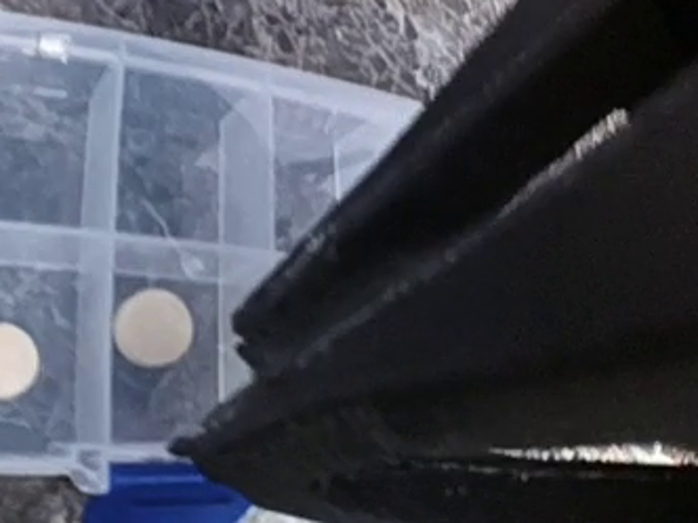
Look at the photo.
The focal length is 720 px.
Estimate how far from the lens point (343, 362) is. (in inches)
around 2.5 inches
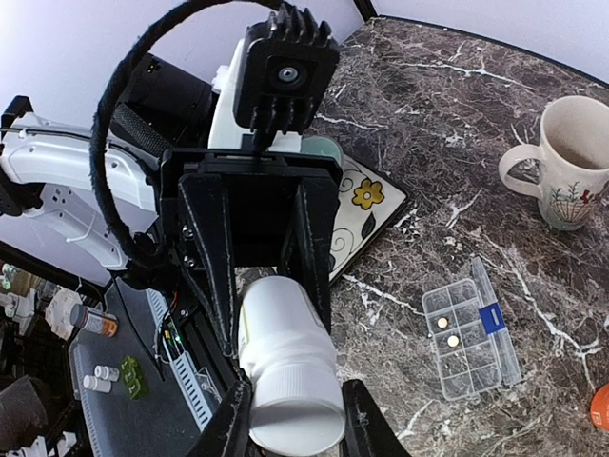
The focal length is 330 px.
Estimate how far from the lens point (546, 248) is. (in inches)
around 12.0 inches
